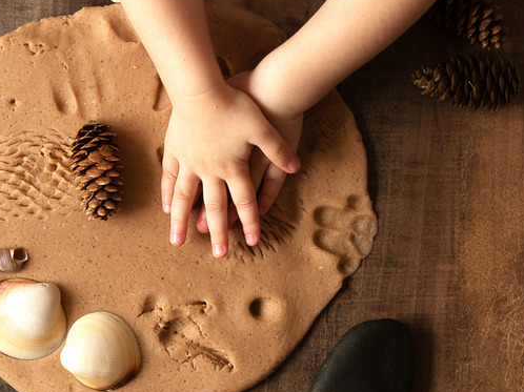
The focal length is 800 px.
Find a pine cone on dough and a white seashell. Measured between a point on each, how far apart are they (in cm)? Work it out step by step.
Pine cone on dough: at (97, 170), depth ≈ 48.0 cm
White seashell: at (23, 318), depth ≈ 48.1 cm
Gap in the image plane ≈ 10.0 cm
Depth gap = 48.1 - 48.0 = 0.1 cm
Distance = sqrt(gap in the image plane^2 + depth gap^2) = sqrt(10.0^2 + 0.1^2) = 10.0 cm
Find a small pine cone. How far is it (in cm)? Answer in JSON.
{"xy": [469, 82], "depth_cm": 50.5}
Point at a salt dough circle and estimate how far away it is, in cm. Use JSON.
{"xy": [132, 248], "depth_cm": 49.7}
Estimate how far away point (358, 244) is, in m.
0.52
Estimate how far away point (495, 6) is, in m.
0.53
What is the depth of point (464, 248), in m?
0.52
